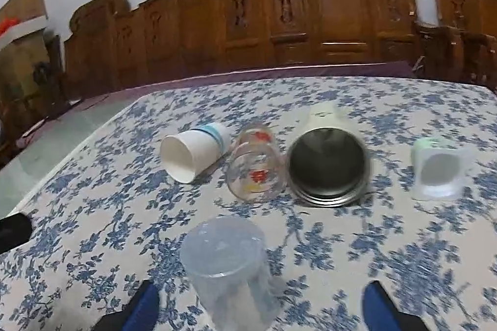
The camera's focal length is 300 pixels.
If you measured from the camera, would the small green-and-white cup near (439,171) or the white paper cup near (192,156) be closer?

small green-and-white cup

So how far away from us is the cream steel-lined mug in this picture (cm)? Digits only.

32.5

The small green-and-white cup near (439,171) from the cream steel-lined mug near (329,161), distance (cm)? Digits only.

12.6

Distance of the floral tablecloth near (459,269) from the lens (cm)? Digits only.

22.9

